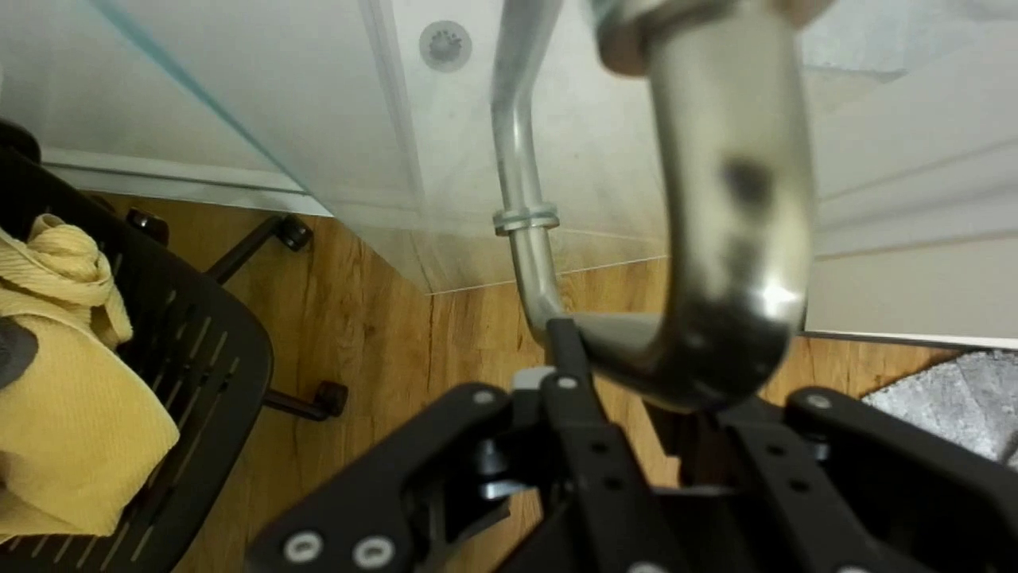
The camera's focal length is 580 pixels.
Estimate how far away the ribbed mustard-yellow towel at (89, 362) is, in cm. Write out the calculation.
Physical size: about 32.2 cm
Edge pixels: (89, 237), (89, 534)
Size in the image = 534 - 237 = 297 px
Depth = focal length * physical size / size in the image = 580 * 32.2 / 297 = 62.9 cm
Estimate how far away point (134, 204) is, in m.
1.13
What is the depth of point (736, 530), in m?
0.09
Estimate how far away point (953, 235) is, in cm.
79.3
